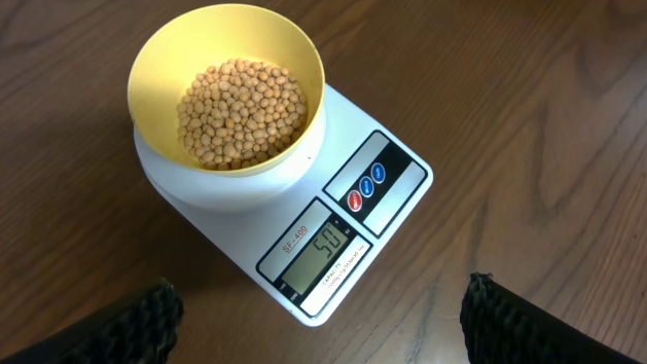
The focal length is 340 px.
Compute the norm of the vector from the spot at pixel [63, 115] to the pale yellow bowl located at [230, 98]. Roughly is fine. 17 centimeters.
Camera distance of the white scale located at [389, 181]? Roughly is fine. 26 centimeters.
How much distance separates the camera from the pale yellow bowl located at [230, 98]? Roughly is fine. 24 centimeters.
